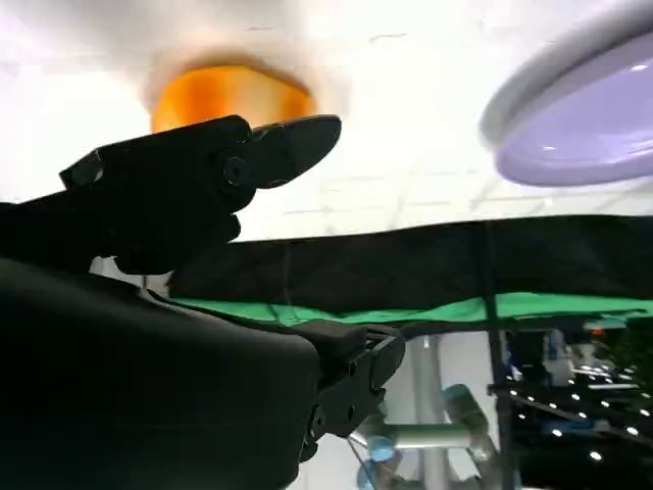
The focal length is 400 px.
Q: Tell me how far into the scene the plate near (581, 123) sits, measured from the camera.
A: Depth: 0.290m.
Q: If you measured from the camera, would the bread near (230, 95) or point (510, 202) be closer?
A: The bread near (230, 95) is closest.
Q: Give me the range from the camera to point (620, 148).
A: It's roughly 0.325m from the lens.
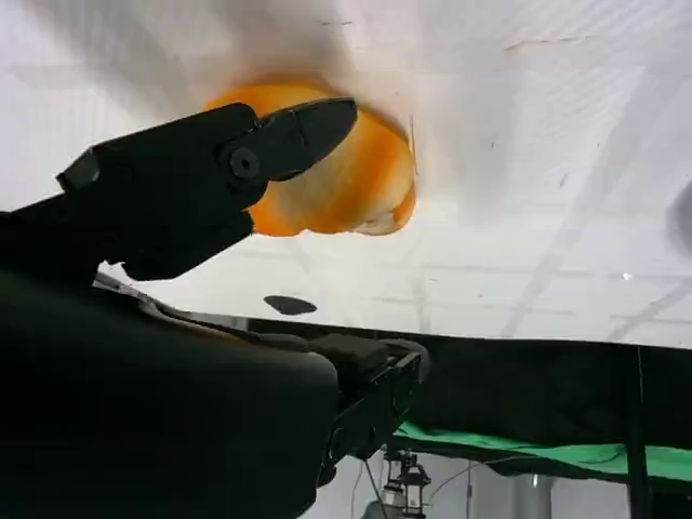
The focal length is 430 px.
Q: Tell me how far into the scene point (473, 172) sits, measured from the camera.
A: Depth: 0.193m.
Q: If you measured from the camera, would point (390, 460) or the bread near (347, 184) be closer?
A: The bread near (347, 184) is closest.
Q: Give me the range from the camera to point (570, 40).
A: It's roughly 0.126m from the lens.
